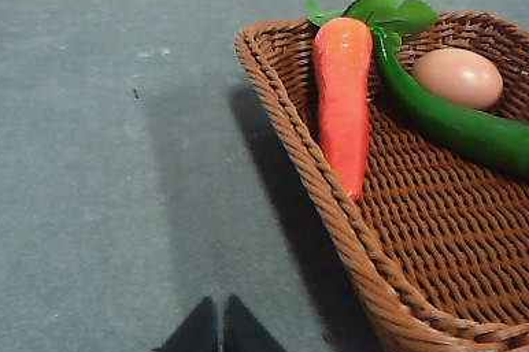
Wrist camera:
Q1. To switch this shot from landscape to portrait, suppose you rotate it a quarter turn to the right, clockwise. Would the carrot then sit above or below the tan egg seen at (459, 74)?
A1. above

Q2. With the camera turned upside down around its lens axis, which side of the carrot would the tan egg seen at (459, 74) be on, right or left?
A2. left

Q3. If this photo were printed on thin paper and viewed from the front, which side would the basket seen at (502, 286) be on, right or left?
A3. right

